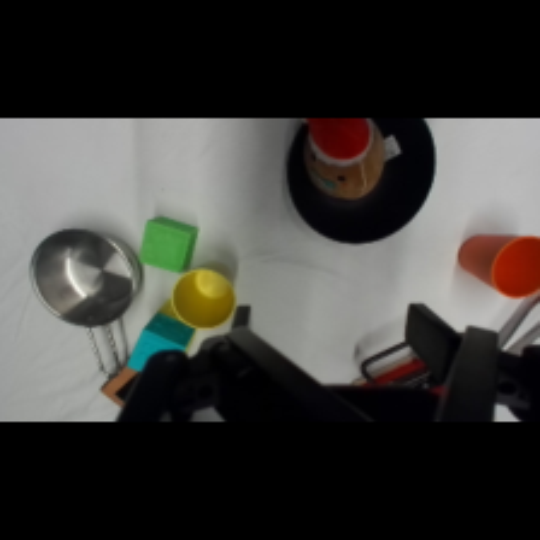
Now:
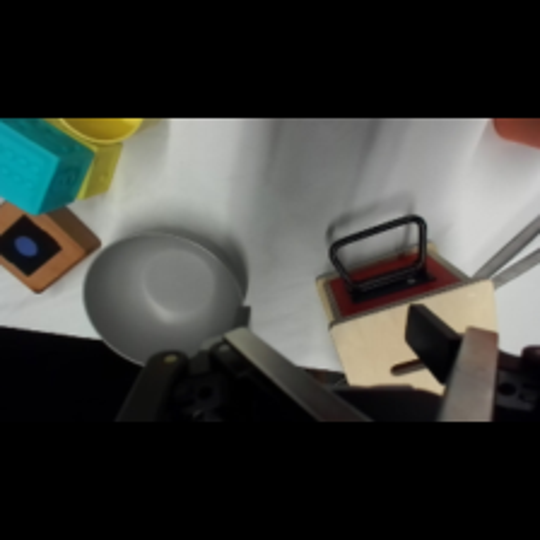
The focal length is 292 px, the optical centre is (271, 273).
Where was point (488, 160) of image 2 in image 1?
[460, 287]
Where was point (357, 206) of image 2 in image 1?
[373, 328]
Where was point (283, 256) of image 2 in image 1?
[323, 371]
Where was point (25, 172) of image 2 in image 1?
hidden
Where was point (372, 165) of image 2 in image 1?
[379, 301]
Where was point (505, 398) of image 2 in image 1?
on the gripper
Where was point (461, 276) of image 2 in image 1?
hidden
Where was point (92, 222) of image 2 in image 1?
hidden
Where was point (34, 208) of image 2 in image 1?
hidden
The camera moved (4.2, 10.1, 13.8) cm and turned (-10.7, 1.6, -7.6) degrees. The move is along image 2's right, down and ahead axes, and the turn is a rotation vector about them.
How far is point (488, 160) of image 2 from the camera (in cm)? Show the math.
Match in image 1: (460, 287)
Lens distortion: small
Without the rotation = (460, 287) rotated by (10.7, -1.6, 7.6) degrees = (449, 257)
Disparity in y = 257 - 160 = 97 px
Pixels from centre = 257 - 273 = -16 px
Depth = (focal length * move down - pixels from centre * move ahead) / disparity = (292 * 10.1 - (-16) * 13.8) / 97 = (2949.2 - (-220.8)) / 97 = 3170 / 97 = 32.7 cm
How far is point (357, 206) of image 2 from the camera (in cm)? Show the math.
Match in image 1: (373, 328)
Lens distortion: small
Without the rotation = (373, 328) rotated by (10.7, -1.6, 7.6) degrees = (358, 285)
Disparity in y = 285 - 206 = 79 px
Pixels from centre = 285 - 273 = 12 px
Depth = (focal length * move down - pixels from centre * move ahead) / disparity = (292 * 10.1 - 12 * 13.8) / 79 = (2949.2 - 165.6) / 79 = 2783.6 / 79 = 35.2 cm
